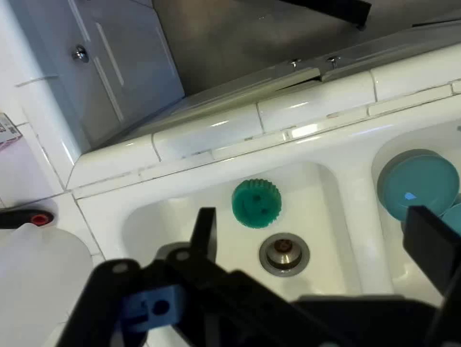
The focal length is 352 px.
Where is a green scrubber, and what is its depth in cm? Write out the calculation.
Position in the image: (255, 204)
Edge pixels: (231, 203), (281, 203)
Size in pixels = 281 - 231 = 50 px
True size ~ 10.0 cm
Distance = focal length * true size / size in pixels = 352 * 10.0 / 50 = 70.4 cm
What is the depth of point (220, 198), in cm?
74.7
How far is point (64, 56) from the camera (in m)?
0.550
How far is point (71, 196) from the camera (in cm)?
53.5
